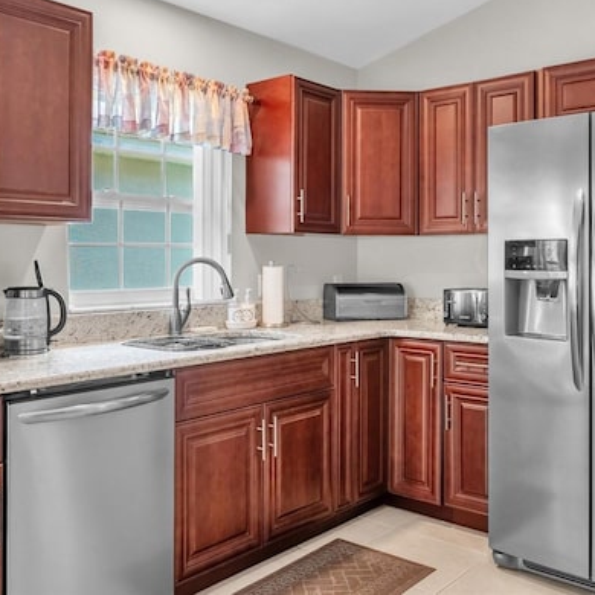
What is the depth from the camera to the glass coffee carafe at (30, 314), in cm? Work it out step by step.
Opposite edges: (34, 260), (34, 354)
True size parallel to the image plane ≈ 34.0 cm
Apparent size = 354 − 260 = 94 px
Focal length ≈ 680 px
Distance from the camera = focal length × true size ÷ apparent size = 680 × 34.0 ÷ 94 = 246.0 cm
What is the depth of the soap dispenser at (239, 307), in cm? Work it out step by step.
Opposite edges: (247, 288), (246, 329)
True size parallel to the image plane ≈ 20.9 cm
Apparent size = √((247 − 246)² + (329 − 288)²) = 41 px
Distance from the camera = focal length × true size ÷ apparent size = 680 × 20.9 ÷ 41 = 346.6 cm
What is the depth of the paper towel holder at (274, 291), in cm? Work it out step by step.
Opposite edges: (271, 262), (270, 327)
True size parallel to the image plane ≈ 34.3 cm
Apparent size = √((271 − 270)² + (327 − 262)²) = 65 px
Distance from the camera = focal length × true size ÷ apparent size = 680 × 34.3 ÷ 65 = 358.8 cm
